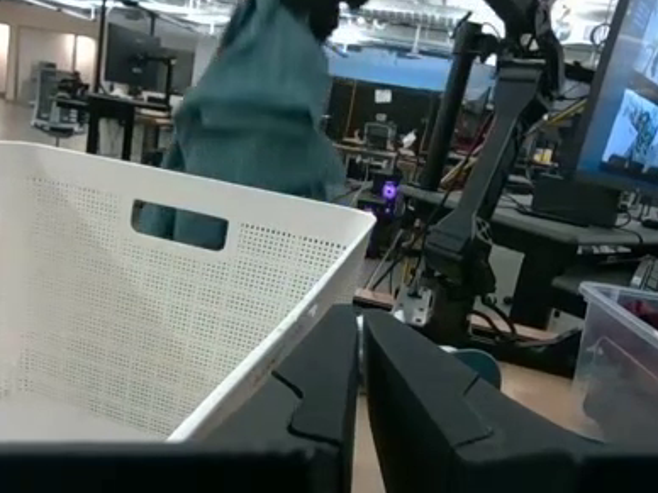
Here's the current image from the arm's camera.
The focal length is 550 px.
relative depth the spot at pixel (x=594, y=327) wrt the spot at pixel (x=433, y=446):
0.508 m
relative depth the spot at pixel (x=555, y=354) wrt the spot at pixel (x=75, y=315):
0.281 m
relative depth the spot at pixel (x=638, y=146) wrt the spot at pixel (x=446, y=459):
0.993 m
